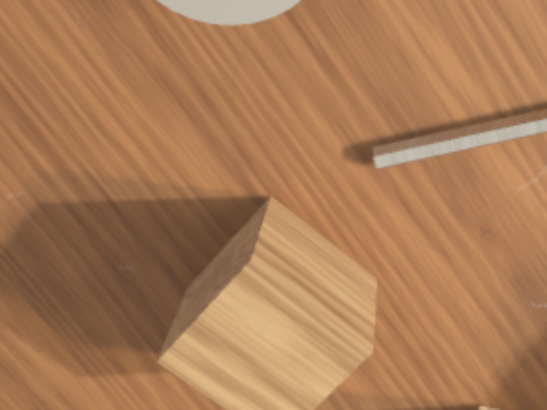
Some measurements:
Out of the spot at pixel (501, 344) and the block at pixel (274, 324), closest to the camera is the block at pixel (274, 324).
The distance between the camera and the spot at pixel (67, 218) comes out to two hundred fifty-one millimetres.
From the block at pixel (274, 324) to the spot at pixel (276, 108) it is fifty-one millimetres.
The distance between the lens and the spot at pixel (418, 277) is two hundred forty-six millimetres.
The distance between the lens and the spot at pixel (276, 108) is two hundred thirty-three millimetres.
